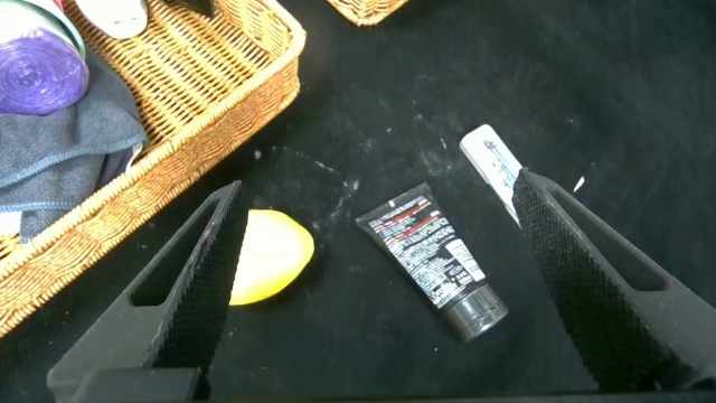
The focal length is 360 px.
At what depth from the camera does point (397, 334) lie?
292 millimetres

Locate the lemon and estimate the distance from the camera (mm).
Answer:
(269,258), 243 mm

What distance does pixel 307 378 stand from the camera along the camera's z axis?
270 millimetres

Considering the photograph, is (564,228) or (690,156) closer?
(564,228)

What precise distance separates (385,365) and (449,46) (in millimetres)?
331

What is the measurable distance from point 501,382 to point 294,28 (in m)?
0.331

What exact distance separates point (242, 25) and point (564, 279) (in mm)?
341

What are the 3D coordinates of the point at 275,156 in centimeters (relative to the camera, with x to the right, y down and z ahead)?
(-6.7, -3.9, 32.2)

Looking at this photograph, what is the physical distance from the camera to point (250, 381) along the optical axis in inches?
10.37

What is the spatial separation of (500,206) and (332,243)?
0.545ft

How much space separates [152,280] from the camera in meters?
0.081

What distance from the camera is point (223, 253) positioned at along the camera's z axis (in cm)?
10.1

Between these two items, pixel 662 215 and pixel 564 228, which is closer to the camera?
pixel 564 228

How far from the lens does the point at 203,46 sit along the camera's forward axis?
33.6cm

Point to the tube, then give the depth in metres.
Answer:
(432,258), 0.285 metres

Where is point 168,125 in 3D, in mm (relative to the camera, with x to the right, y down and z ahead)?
(-156, -63, 307)

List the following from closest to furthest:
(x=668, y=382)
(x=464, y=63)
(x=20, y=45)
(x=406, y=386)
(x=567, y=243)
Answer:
(x=668, y=382)
(x=567, y=243)
(x=20, y=45)
(x=406, y=386)
(x=464, y=63)

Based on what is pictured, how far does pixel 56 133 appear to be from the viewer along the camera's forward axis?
0.230 m

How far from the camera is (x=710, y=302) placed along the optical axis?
352mm
